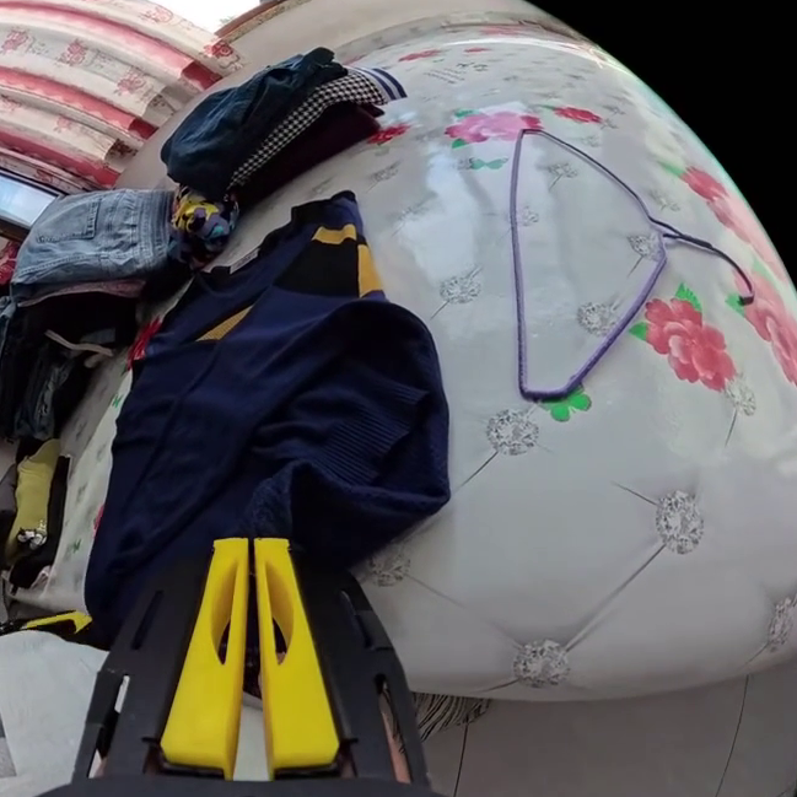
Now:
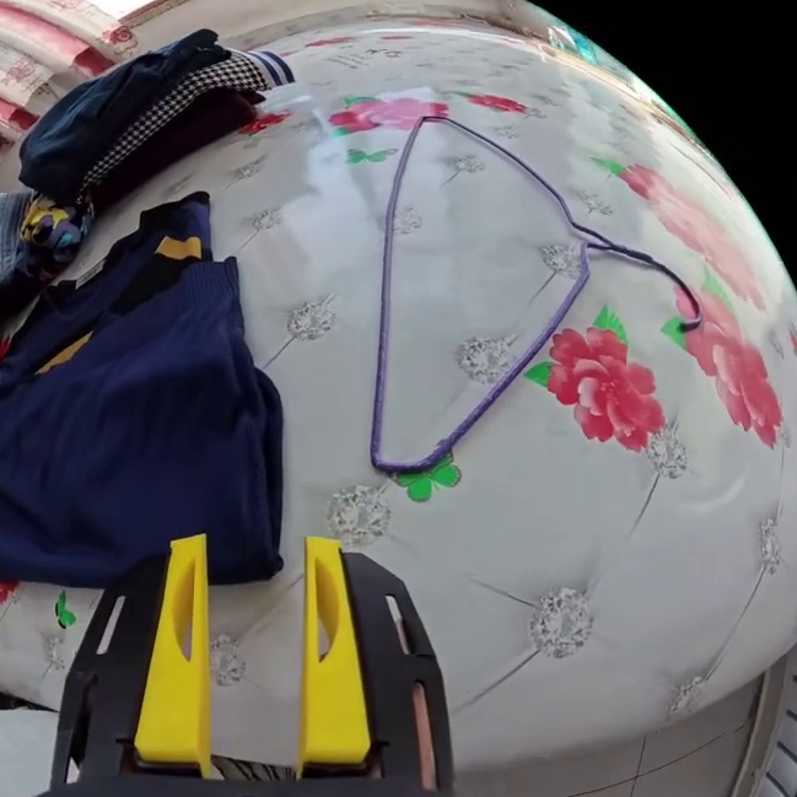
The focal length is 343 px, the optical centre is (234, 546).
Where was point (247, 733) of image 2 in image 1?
[405, 634]
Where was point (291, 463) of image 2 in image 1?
[454, 393]
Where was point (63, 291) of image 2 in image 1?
[217, 275]
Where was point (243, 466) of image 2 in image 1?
[415, 391]
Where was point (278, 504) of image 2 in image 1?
[445, 421]
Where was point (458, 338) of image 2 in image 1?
[576, 303]
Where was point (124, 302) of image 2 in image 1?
[287, 279]
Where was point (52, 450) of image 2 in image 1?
[220, 395]
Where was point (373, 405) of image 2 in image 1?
[517, 351]
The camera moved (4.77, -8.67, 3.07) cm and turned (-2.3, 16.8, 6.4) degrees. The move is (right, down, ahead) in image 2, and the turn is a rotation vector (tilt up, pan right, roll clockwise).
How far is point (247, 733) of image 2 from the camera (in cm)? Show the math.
Same point in image 1: (405, 634)
Lens distortion: too large to triangulate
Estimated depth ≈ 21.8 cm
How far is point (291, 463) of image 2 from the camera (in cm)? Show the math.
Same point in image 1: (454, 393)
Lens distortion: too large to triangulate
Estimated depth ≈ 22.0 cm
